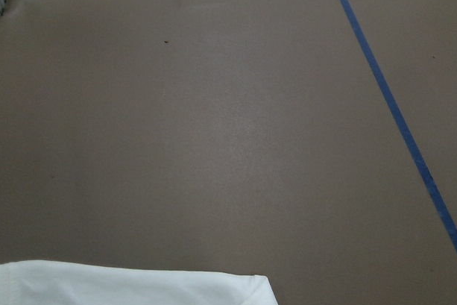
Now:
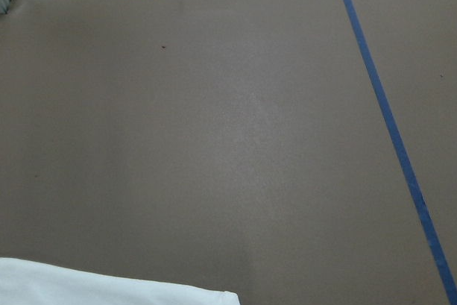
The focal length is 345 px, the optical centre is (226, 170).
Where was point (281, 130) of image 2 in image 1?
[290, 117]
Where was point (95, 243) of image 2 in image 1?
[120, 239]
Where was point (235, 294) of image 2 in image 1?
[265, 277]
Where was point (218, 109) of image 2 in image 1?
[227, 100]
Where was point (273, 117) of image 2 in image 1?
[281, 105]
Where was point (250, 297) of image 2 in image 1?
[279, 279]
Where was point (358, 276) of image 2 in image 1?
[378, 250]
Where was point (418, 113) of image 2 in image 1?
[416, 93]
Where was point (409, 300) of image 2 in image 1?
[427, 269]
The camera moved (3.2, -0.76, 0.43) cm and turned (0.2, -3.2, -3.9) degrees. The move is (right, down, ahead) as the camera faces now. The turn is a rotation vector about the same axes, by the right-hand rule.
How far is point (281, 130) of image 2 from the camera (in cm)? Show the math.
Same point in image 1: (290, 117)
Lens distortion: small
With the camera's turn undone = (290, 117) rotated by (-0.2, 3.2, 3.9) degrees = (314, 123)
Parallax in x = 314 - 281 = 33 px
Pixels from centre = 314 - 226 = 88 px
Depth = (focal length * move right - pixels from centre * move ahead) / parallax = (345 * 3.2 - 88 * 0.43) / 33 = (1104 - 37.84) / 33 = 1066.16 / 33 = 32.3 cm
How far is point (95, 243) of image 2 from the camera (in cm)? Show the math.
Same point in image 1: (120, 239)
Lens distortion: small
With the camera's turn undone = (120, 239) rotated by (-0.2, 3.2, 3.9) degrees = (136, 233)
Parallax in x = 136 - 95 = 41 px
Pixels from centre = 136 - 226 = -90 px
Depth = (focal length * move right - pixels from centre * move ahead) / parallax = (345 * 3.2 - (-90) * 0.43) / 41 = (1104 - (-38.7)) / 41 = 1142.7 / 41 = 27.9 cm
